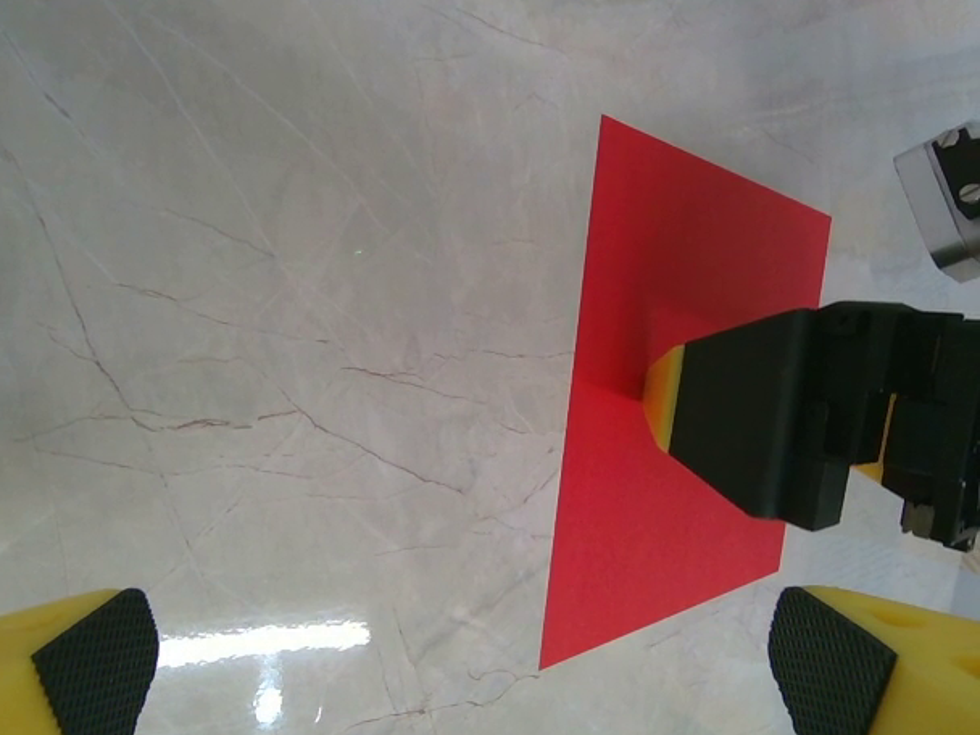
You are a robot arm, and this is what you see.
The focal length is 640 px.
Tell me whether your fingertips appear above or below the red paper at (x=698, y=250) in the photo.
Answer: In the photo, the fingertips are below the red paper at (x=698, y=250).
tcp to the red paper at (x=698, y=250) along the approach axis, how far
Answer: About 17.9 cm, forward only.
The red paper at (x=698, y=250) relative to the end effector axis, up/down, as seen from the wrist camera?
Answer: Moving 0.9 cm up aligns it.
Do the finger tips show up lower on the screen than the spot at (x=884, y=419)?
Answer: Yes.
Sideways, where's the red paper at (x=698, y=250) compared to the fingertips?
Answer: Should be 9.6 cm right.
